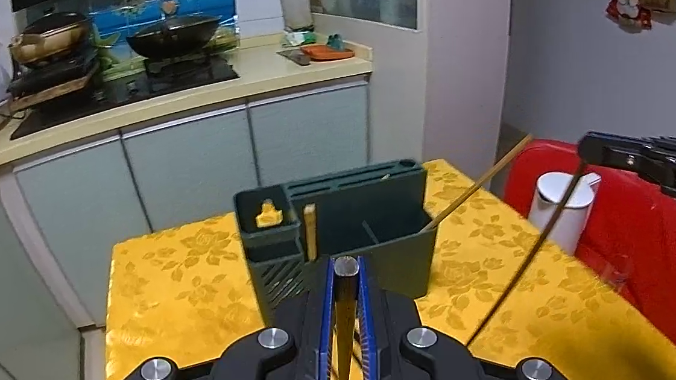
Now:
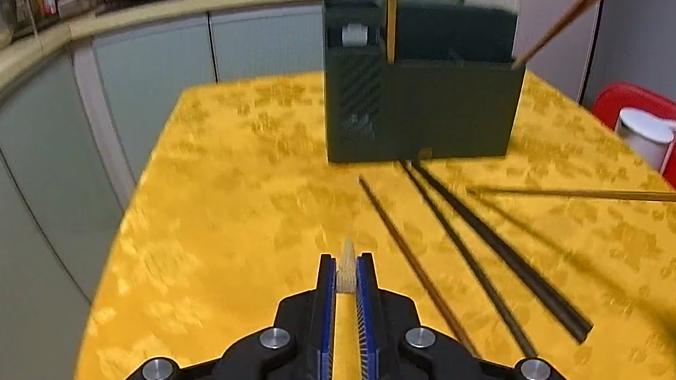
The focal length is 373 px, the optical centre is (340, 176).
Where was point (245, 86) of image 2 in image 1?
[171, 238]
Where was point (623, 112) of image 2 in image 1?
[541, 180]
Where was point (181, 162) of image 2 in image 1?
[136, 348]
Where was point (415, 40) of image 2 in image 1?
[328, 221]
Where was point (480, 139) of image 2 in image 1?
[402, 290]
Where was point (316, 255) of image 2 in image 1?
out of view
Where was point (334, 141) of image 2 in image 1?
[270, 323]
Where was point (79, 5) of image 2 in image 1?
out of view
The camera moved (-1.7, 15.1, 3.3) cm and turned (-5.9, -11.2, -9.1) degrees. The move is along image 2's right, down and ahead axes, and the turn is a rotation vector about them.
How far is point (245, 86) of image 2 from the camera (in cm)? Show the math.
Same point in image 1: (171, 238)
Lens distortion: too large to triangulate
Depth ≈ 58.8 cm
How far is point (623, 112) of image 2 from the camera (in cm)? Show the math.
Same point in image 1: (541, 180)
Lens distortion: too large to triangulate
Depth ≈ 58.5 cm
